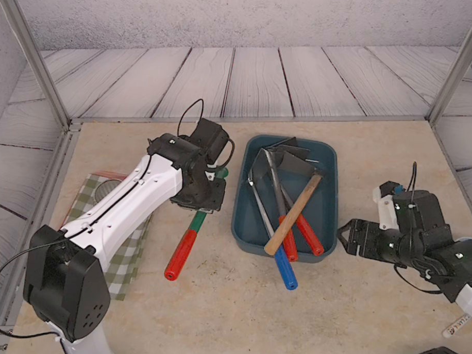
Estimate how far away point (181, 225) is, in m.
0.995
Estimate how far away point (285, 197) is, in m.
0.972
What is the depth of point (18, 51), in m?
1.023
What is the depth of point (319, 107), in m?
1.245
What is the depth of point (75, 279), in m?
0.443
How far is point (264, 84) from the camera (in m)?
1.174
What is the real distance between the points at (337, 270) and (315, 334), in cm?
15.8
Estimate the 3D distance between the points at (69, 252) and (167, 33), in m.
0.710
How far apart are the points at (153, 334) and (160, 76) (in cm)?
68.5
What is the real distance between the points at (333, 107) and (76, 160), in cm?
80.8
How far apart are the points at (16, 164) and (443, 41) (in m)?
1.190
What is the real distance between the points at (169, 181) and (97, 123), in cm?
77.7
